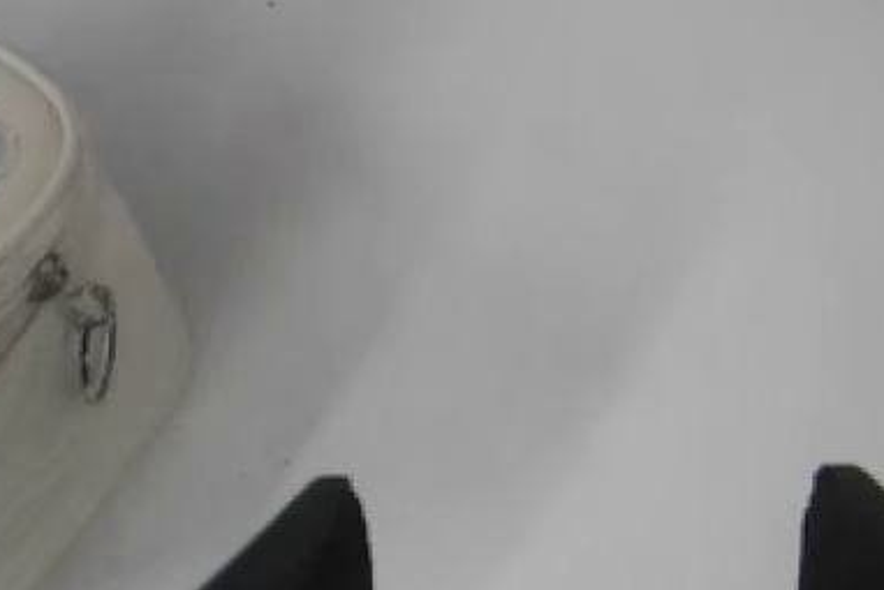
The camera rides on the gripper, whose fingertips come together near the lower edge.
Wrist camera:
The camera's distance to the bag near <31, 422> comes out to 277 mm.
